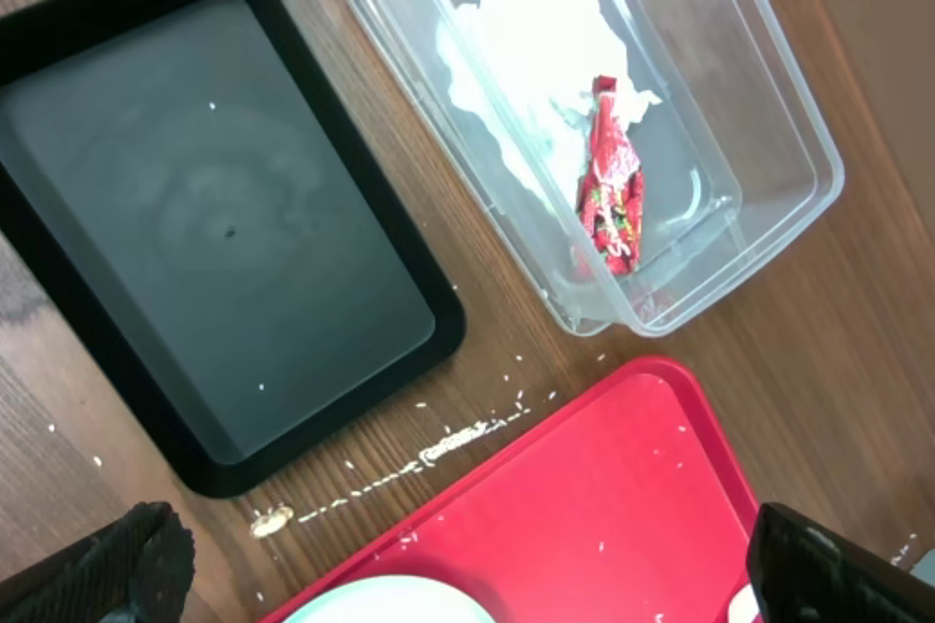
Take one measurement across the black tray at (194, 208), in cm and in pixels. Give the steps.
True span ~ 20.2 cm
Edge pixels: (49, 294), (337, 103)
Apparent span = sqrt((337 - 49)**2 + (294 - 103)**2) = 346 px
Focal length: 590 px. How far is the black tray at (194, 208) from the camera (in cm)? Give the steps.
Depth = focal length * true span / apparent span = 590 * 20.2 / 346 = 34.4 cm
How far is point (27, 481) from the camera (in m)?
0.329
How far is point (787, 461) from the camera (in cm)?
48.9
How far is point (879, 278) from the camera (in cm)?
51.8
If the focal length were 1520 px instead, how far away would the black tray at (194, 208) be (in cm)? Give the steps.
Depth = focal length * true span / apparent span = 1520 * 20.2 / 346 = 88.7 cm
